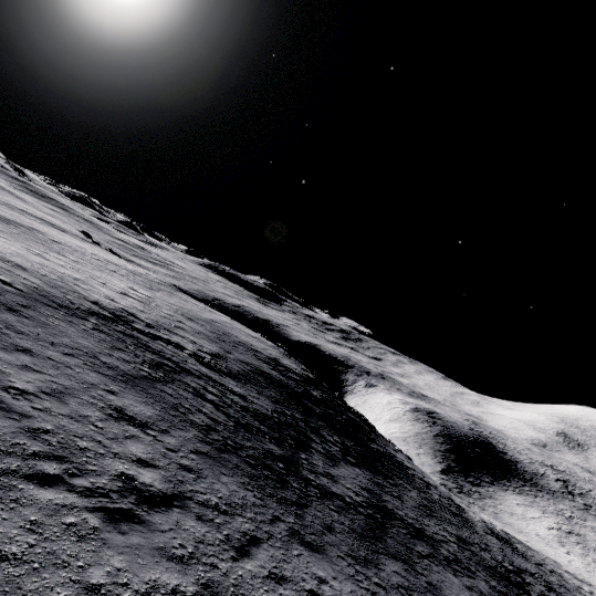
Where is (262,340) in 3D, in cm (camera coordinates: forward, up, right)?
(3670, -446, -353)

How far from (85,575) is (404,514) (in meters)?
16.5

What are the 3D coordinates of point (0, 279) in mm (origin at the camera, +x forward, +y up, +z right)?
(14653, 693, -11695)

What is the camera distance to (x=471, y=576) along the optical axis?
53.3 ft

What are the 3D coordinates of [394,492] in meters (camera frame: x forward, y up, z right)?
(19.79, -11.17, 5.54)

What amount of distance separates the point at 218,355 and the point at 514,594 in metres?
20.6

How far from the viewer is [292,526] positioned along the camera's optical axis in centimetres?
1058

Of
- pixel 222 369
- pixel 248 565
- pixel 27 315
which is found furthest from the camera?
pixel 222 369

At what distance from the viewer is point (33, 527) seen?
5.88 metres

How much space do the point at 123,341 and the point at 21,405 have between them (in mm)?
7502

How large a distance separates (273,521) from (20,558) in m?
6.51

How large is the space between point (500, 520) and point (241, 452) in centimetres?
6197

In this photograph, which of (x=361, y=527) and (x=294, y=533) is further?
(x=361, y=527)

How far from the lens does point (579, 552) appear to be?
171 feet

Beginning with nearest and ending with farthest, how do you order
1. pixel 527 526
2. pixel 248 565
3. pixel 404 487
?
pixel 248 565 → pixel 404 487 → pixel 527 526

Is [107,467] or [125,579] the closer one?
[125,579]

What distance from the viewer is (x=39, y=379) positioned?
31.8 feet

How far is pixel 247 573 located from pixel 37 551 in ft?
13.8

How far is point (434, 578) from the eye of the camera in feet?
44.4

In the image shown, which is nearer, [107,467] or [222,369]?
[107,467]

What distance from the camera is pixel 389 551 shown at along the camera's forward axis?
13.2 metres

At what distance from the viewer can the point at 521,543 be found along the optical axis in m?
30.5

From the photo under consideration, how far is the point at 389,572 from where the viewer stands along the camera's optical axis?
11.8m
